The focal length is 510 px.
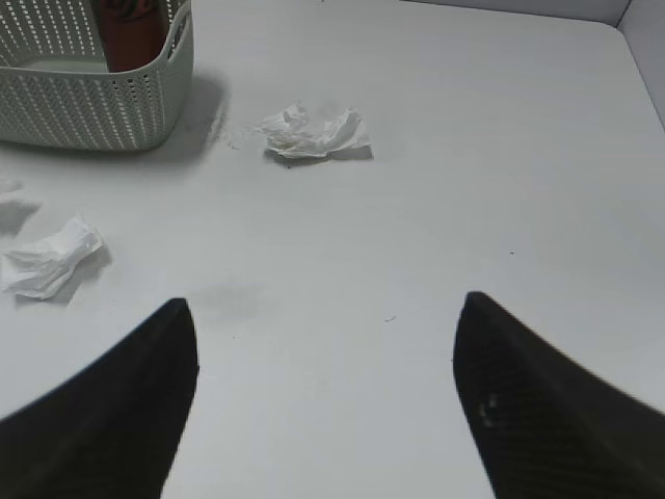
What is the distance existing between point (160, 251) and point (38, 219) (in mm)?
105

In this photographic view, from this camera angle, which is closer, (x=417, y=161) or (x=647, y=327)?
(x=647, y=327)

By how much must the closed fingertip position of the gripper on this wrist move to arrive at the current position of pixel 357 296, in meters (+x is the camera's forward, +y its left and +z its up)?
(0.262, -0.019, -0.024)

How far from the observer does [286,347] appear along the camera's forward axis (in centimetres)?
35.5

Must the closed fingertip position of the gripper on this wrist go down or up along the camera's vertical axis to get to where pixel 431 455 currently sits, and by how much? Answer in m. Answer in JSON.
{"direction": "down", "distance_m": 0.113}

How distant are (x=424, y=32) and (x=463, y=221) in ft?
0.943

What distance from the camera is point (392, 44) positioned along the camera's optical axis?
59.0 centimetres

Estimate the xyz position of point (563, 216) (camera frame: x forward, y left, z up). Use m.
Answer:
(0.441, -0.197, 0.012)

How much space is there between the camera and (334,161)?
470 millimetres

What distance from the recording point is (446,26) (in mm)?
619

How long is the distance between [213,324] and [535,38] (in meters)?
0.503

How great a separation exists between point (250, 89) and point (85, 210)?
0.204 meters

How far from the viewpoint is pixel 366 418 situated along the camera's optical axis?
328mm

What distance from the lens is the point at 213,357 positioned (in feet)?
1.144

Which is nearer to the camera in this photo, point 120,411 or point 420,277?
point 120,411

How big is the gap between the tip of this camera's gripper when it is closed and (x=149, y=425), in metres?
0.044

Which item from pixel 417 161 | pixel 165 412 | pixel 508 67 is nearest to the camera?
pixel 165 412

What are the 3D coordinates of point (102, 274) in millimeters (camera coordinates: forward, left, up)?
(384, 174, -33)

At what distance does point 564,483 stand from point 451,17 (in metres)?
0.642

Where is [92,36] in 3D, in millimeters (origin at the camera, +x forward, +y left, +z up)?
(520, 245, 196)

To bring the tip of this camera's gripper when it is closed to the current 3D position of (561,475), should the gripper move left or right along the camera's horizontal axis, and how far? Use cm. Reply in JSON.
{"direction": "right", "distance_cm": 3.4}

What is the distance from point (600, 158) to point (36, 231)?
1.636 feet

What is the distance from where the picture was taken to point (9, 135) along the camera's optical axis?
0.442 m

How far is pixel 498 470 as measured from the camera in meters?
0.101

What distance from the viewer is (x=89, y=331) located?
14.02 inches

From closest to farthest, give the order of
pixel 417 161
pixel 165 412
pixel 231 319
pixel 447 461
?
pixel 165 412
pixel 447 461
pixel 231 319
pixel 417 161

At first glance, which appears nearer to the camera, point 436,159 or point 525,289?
point 525,289
